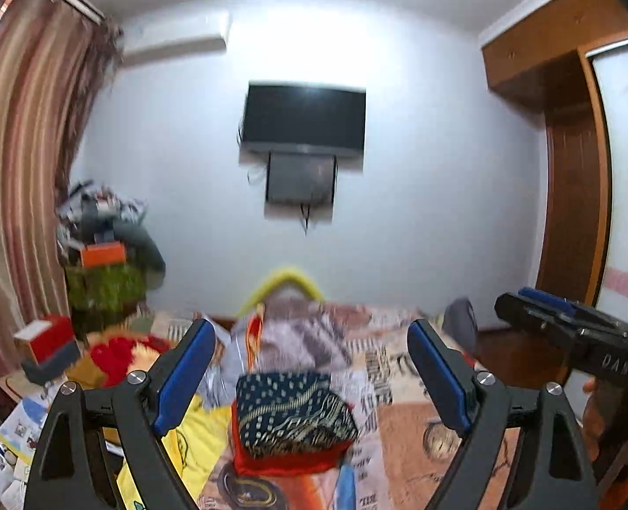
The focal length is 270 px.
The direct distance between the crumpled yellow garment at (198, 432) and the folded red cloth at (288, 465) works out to 0.6 feet.
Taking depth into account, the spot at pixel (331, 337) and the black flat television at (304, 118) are 4.0 feet apart.
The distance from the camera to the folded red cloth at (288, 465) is 1.2 feet.
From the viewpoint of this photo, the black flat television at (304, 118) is 4.7 feet away.
